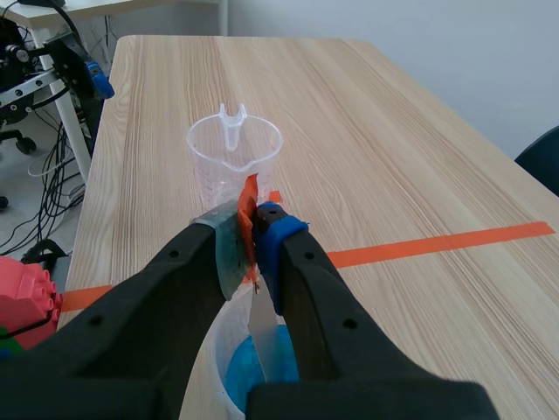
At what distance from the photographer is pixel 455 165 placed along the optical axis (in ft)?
1.62

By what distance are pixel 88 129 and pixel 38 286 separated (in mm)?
1226

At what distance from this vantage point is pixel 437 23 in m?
0.91

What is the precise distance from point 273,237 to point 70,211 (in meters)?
1.65

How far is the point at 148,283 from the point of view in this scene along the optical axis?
0.08m

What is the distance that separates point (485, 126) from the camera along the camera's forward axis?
38.19 inches

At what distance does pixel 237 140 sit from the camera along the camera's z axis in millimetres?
389

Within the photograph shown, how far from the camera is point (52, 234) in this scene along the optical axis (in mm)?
1364

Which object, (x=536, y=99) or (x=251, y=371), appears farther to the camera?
(x=536, y=99)

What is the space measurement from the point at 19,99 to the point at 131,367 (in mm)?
371

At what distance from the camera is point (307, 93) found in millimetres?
623

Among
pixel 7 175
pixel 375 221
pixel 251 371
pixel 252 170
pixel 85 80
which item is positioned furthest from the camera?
pixel 7 175

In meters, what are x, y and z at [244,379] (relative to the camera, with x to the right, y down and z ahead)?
(-0.027, 0.113, 0.225)

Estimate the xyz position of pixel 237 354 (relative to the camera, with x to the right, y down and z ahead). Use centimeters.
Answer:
(-3.2, 9.8, 22.7)

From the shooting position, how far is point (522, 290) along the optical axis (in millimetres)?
338

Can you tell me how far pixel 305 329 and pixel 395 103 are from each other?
62.3cm

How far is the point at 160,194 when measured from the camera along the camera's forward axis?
391mm

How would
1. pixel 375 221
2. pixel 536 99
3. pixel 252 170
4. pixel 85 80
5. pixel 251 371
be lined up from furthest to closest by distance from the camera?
1. pixel 536 99
2. pixel 375 221
3. pixel 85 80
4. pixel 252 170
5. pixel 251 371

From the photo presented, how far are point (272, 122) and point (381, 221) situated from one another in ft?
0.79

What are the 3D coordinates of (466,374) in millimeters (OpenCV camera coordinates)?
(146, 133, 272)

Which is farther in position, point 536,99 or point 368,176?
point 536,99

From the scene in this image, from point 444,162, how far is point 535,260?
18.3 centimetres

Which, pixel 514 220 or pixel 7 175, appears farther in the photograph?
pixel 7 175
